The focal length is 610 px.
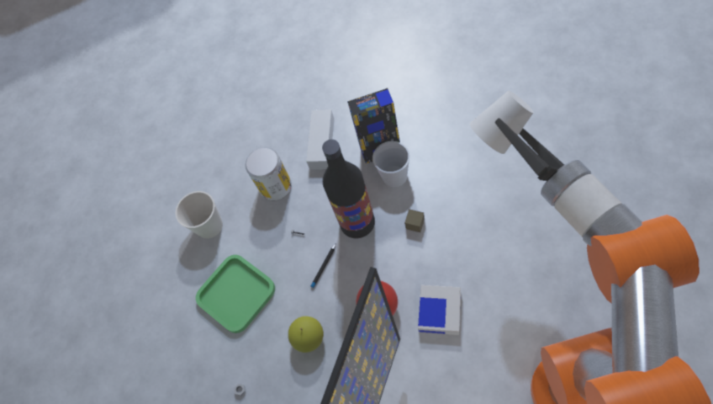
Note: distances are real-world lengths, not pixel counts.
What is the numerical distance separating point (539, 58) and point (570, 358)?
2.555 ft

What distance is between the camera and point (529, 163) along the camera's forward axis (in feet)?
2.83

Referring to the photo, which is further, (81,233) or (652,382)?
(81,233)

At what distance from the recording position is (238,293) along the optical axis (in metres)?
1.25

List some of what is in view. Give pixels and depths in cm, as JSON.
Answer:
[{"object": "cup", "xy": [508, 114], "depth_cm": 91.6}, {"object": "cube", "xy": [414, 220], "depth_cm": 123.2}, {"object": "block", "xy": [317, 137], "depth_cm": 135.5}]

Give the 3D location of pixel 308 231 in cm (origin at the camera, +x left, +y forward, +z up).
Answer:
(10.3, 129.4, -6.4)

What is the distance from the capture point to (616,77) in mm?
1350

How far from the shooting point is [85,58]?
1.63 metres

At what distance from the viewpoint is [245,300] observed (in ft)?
4.07

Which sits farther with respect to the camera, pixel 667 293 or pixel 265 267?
pixel 265 267

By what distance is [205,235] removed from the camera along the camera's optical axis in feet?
4.26

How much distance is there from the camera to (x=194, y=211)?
1319 mm

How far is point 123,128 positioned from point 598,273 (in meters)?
1.16

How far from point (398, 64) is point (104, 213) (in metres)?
0.77

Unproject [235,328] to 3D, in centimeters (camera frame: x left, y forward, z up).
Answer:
(23.9, 120.4, -25.1)

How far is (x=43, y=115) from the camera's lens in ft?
5.11

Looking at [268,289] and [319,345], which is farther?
[268,289]

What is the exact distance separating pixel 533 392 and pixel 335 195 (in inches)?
19.17
